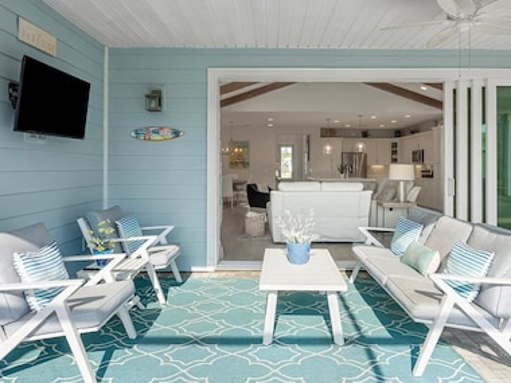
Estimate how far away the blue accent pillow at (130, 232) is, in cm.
428.5
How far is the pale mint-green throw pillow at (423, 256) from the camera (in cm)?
349.2
